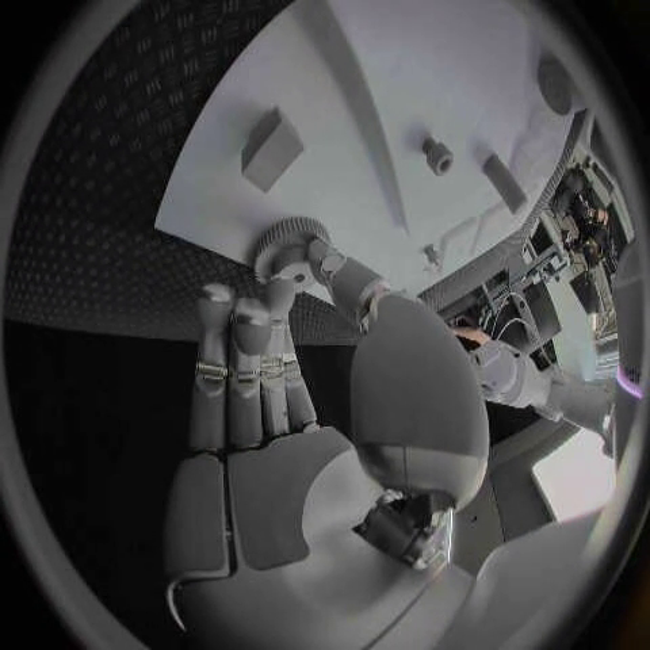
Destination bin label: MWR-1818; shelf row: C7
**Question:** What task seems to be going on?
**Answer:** Picking up or placing a part

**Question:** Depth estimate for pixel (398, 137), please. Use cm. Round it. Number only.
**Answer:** 7

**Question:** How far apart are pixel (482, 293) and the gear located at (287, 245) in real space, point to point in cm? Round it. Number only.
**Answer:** 141

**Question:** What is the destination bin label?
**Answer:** MWR-1818

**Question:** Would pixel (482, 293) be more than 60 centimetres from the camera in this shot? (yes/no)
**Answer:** yes

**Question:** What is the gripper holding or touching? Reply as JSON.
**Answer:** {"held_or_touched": "gear"}

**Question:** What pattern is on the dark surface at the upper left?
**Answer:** It has a repeating pattern of small, light, dash-like marks.

